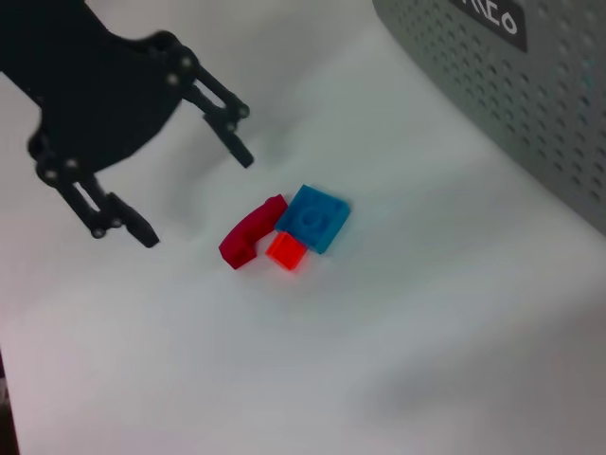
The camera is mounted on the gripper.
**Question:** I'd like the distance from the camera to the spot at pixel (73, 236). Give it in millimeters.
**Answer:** Roughly 403 millimeters

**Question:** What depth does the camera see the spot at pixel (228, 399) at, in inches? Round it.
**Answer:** Roughly 12 inches

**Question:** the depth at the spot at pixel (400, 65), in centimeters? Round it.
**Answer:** Roughly 37 centimeters

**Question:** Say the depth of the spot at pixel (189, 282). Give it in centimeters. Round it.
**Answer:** Roughly 35 centimeters

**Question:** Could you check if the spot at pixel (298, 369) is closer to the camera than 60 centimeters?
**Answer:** Yes

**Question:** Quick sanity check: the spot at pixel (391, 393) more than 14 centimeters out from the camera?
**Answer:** Yes

